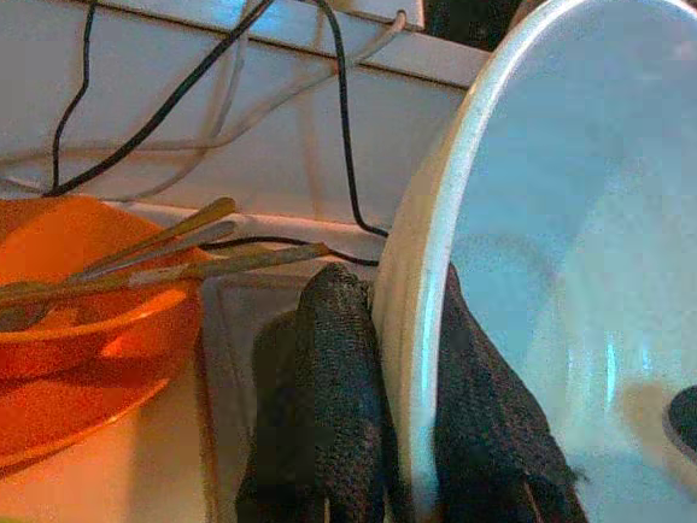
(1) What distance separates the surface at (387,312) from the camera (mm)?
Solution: 69 millimeters
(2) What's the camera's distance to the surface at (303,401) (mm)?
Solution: 61 millimeters
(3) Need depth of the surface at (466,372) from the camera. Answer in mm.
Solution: 63 millimeters
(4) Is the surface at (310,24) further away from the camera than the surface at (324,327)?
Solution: Yep
